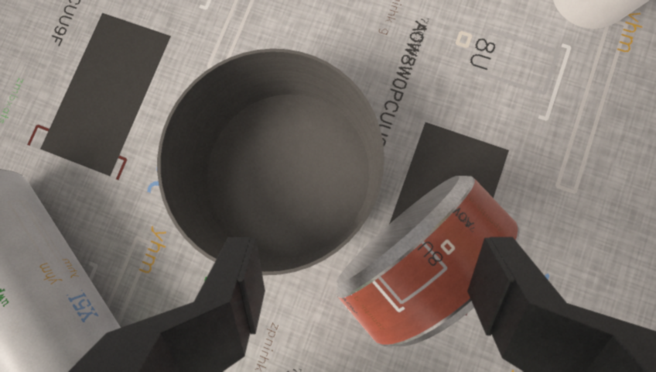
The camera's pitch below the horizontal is 83 deg.
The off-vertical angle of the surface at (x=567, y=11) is 3 deg.
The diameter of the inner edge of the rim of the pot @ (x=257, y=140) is 4.2 in.
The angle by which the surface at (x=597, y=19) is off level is 87 deg.
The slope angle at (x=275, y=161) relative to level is 0 deg.
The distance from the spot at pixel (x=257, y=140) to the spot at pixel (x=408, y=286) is 5.3 in.
